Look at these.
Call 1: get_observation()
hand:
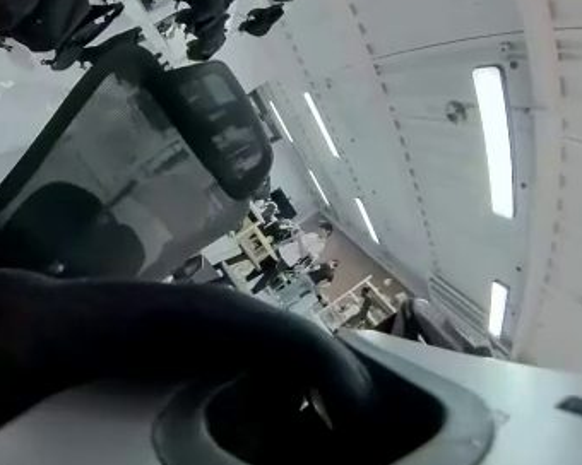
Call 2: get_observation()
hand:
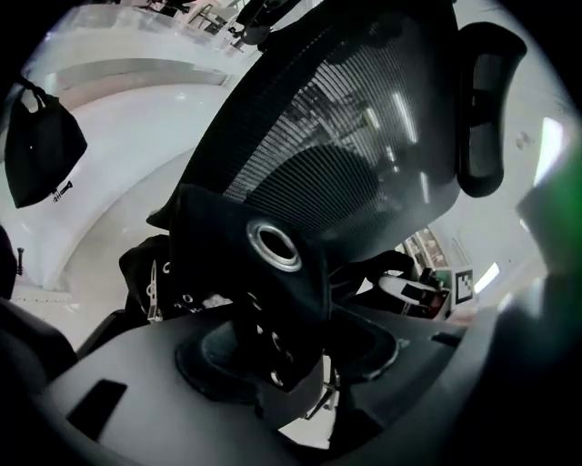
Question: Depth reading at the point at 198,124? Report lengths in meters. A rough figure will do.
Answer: ~0.7 m

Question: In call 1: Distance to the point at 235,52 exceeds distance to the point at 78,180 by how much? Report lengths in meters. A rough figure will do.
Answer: ~4.0 m

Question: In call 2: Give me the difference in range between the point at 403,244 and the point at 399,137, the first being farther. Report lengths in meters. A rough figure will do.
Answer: ~3.6 m

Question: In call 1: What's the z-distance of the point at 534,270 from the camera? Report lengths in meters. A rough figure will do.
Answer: ~1.9 m

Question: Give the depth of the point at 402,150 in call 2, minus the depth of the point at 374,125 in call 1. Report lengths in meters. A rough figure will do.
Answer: -3.3 m

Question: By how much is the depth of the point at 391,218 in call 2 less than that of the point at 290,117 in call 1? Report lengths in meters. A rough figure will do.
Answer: 5.2 m

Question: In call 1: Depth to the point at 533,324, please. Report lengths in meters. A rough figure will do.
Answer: ~2.5 m

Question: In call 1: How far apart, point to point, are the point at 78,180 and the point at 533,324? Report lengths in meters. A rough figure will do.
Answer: ~4.3 m

